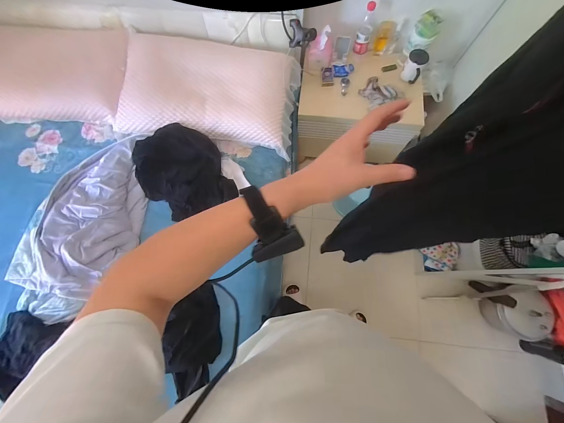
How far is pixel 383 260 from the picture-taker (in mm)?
1473

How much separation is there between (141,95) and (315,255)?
118.2cm

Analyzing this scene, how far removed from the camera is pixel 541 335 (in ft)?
4.060

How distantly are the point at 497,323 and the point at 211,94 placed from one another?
183.6 cm

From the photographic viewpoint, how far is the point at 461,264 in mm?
1251

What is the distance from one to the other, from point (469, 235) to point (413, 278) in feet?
3.853

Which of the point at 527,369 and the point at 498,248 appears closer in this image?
the point at 498,248

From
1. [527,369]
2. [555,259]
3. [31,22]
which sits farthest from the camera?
[527,369]

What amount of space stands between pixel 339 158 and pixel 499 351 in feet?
5.526

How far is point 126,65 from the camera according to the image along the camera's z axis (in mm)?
1027

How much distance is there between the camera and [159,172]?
95.6cm

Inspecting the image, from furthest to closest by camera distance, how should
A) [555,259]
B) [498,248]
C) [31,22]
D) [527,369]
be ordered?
[527,369] > [31,22] > [498,248] > [555,259]

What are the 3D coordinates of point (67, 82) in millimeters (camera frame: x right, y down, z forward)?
(-1015, -610, 1133)

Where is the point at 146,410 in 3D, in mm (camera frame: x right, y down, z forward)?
(-98, 144, 173)

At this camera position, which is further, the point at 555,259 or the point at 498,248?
the point at 498,248

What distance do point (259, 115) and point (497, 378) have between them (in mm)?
1784

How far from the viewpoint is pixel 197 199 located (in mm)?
897

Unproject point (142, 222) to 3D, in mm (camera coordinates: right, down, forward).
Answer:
(-569, 43, 972)

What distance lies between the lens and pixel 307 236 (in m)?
1.484

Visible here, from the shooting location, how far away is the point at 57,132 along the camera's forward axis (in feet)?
3.531

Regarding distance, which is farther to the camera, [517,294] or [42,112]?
[517,294]

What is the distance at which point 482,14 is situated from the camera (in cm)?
106.5

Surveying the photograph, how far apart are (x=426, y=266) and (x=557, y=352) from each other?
0.795 metres
